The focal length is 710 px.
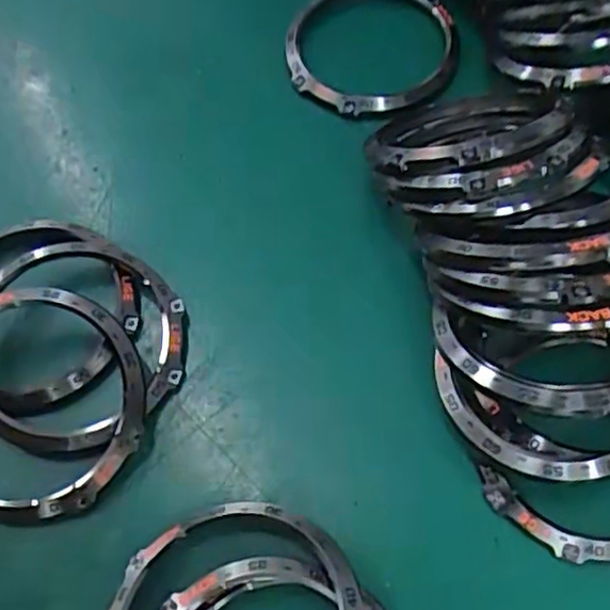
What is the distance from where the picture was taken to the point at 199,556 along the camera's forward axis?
13.4cm

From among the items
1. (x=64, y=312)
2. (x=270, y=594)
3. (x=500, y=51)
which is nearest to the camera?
(x=270, y=594)

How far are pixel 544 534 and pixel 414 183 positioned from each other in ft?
0.242

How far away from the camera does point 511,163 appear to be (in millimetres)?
139

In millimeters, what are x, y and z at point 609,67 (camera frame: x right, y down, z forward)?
(70, -55, 161)

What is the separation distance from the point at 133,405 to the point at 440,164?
8.0 centimetres

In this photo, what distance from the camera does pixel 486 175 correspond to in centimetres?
14.0

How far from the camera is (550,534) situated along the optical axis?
0.133m

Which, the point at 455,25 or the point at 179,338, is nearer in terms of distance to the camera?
the point at 179,338

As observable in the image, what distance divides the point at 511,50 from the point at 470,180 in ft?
0.182

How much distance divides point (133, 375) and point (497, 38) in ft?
0.403

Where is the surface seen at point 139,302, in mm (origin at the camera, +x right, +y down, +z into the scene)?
(-38, -1, 162)

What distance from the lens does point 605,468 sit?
0.422 ft

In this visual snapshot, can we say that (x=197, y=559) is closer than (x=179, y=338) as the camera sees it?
Yes

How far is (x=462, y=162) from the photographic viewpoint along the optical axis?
0.465 feet

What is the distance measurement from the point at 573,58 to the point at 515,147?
0.041 metres

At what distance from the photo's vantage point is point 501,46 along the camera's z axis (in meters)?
0.179

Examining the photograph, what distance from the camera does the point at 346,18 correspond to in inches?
8.07

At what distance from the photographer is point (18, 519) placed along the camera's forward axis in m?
0.143

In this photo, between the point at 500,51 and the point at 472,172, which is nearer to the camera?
the point at 472,172

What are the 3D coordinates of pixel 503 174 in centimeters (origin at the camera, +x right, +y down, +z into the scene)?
(3.9, -2.6, 13.8)

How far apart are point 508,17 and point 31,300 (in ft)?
0.434

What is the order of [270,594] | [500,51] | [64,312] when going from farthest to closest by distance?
[500,51] → [64,312] → [270,594]
